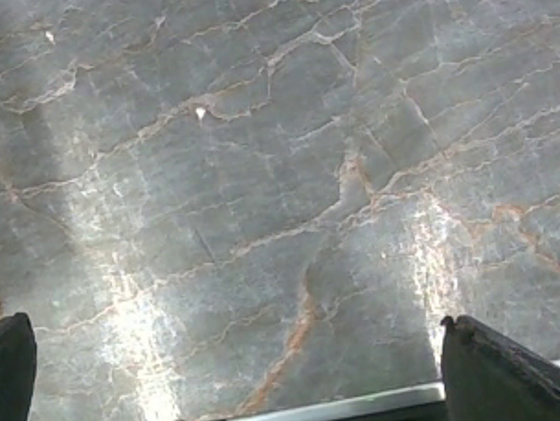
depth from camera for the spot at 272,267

34.5 centimetres.

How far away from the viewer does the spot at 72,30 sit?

33.5 centimetres.

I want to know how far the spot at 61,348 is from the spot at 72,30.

15.8 centimetres.

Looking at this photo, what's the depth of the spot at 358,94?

32.8 centimetres.

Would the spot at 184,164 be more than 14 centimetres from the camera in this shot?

Yes.

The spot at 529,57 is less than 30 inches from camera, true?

Yes.

